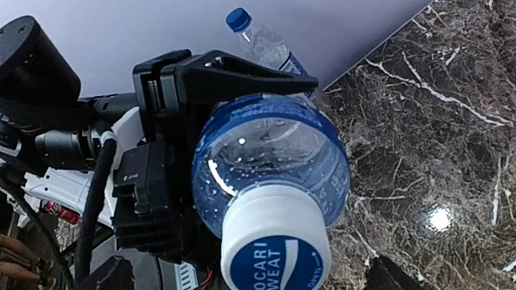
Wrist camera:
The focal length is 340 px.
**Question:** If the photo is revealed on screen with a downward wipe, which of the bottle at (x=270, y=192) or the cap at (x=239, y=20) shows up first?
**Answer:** The cap.

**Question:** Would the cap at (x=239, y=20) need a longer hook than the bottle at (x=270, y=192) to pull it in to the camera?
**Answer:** Yes.

